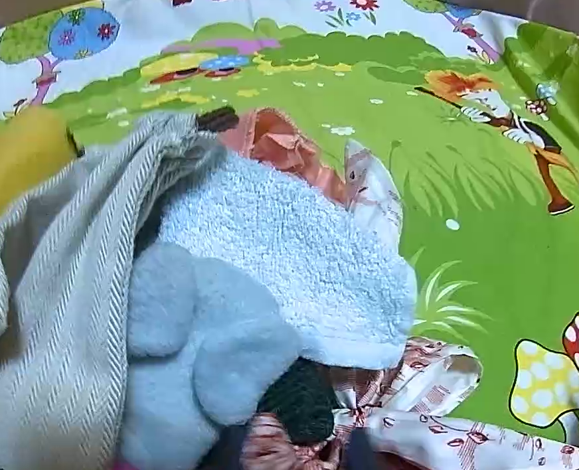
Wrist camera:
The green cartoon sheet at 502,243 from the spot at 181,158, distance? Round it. around 23 cm
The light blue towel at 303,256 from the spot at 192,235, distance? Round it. around 4 cm
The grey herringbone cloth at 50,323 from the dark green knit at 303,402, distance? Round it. around 8 cm
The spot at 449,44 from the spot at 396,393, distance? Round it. around 55 cm
